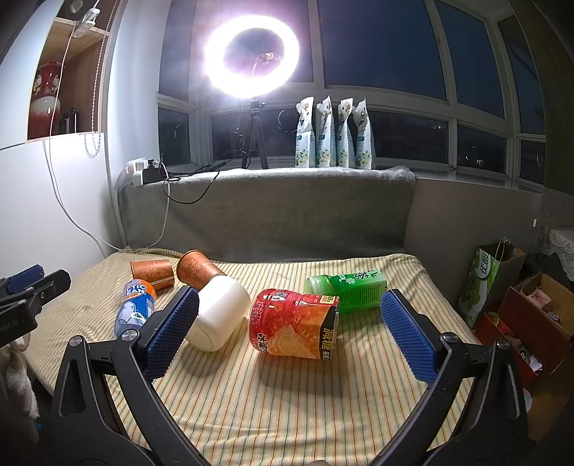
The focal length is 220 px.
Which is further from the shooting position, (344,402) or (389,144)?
(389,144)

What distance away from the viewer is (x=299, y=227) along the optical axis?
530 millimetres

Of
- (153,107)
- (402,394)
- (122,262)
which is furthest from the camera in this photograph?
(153,107)

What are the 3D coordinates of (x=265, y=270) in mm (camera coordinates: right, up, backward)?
(-48, -93, -461)

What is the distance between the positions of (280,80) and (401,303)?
23.85 inches

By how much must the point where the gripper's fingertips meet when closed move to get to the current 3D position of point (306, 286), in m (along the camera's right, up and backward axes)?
(0.027, -0.055, -0.199)

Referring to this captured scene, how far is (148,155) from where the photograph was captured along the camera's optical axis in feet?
2.424

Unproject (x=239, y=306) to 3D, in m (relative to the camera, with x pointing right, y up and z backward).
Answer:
(-0.068, -0.113, -0.291)

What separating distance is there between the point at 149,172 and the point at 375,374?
684 millimetres

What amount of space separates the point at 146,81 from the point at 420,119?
1.490 m

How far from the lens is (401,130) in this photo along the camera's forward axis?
1.136 meters

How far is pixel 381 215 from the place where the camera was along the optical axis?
19.84 inches

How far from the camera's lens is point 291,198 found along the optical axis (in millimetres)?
510

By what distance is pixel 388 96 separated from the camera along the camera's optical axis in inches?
41.40

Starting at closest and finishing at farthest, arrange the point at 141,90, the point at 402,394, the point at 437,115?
the point at 402,394 < the point at 141,90 < the point at 437,115

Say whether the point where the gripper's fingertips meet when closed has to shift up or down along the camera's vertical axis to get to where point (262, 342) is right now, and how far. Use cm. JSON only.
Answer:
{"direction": "down", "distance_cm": 9.3}

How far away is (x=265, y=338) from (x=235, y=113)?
1.293m

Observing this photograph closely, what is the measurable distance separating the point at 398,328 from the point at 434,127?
1507 millimetres

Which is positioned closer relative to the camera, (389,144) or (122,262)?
(122,262)

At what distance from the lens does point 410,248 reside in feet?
1.724

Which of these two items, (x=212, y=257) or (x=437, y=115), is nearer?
(x=212, y=257)

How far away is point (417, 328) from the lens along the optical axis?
0.070 meters

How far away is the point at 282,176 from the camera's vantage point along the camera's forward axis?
0.498 meters

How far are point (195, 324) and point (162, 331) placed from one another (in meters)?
0.186

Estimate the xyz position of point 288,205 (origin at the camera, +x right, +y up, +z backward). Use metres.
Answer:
(0.000, 0.049, -0.516)

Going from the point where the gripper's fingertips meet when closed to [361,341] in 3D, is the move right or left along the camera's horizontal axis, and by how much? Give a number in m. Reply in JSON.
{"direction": "right", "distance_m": 0.098}

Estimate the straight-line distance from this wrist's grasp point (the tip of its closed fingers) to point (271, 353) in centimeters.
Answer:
15.8
